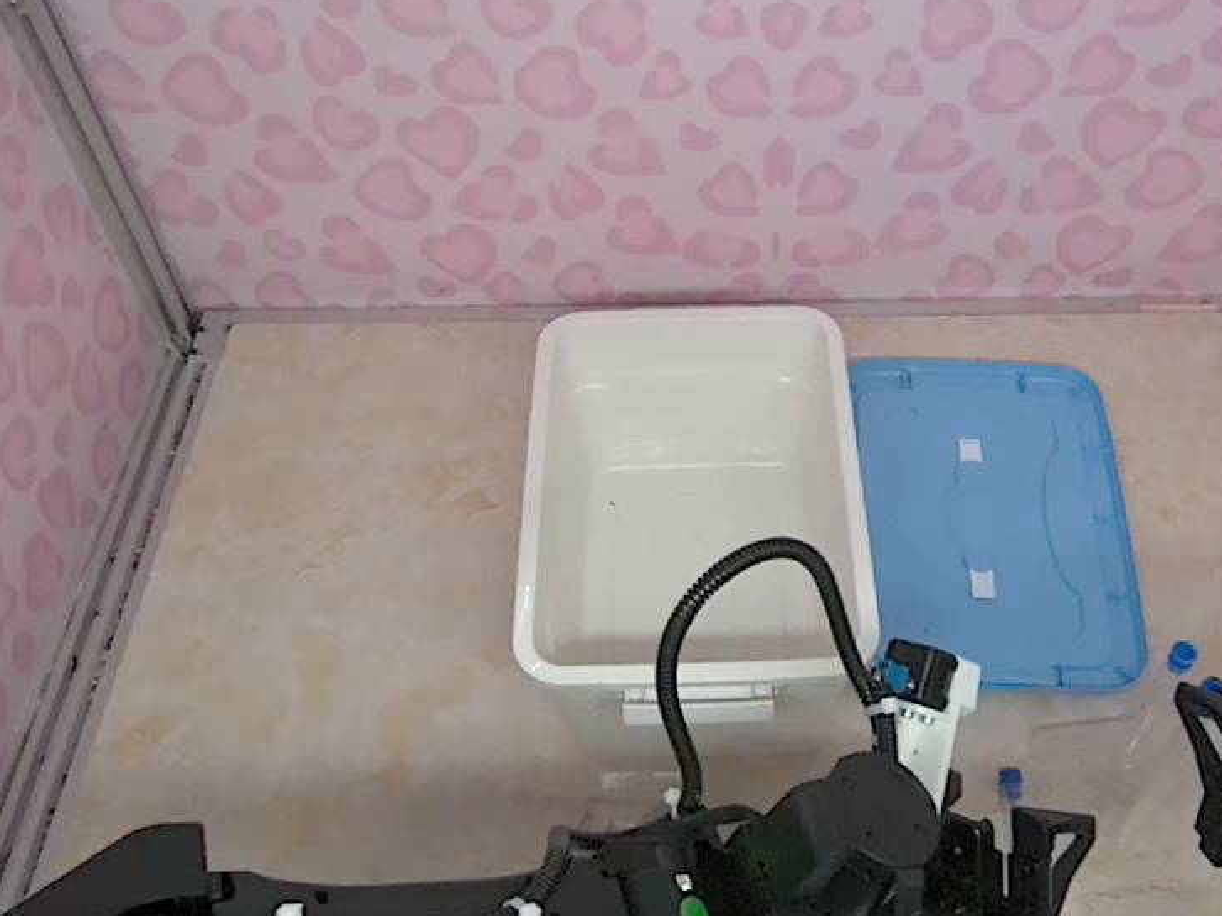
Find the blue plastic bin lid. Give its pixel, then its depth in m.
(997, 536), 1.063 m
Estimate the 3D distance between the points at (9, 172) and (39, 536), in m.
0.298
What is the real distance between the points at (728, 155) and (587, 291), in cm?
21.7
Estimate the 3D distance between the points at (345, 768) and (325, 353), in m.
0.434
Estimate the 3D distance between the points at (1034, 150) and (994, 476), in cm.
29.6
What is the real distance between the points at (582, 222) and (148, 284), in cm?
42.0
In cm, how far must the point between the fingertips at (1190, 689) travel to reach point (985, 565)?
31.1
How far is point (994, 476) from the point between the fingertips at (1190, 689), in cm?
37.4
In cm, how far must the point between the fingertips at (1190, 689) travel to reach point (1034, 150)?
55.9
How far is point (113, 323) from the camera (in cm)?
118.1
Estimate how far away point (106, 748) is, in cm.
95.3
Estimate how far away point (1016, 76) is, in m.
1.079
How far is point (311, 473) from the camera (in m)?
1.122
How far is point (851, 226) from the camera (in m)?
1.193
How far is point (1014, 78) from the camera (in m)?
1.079
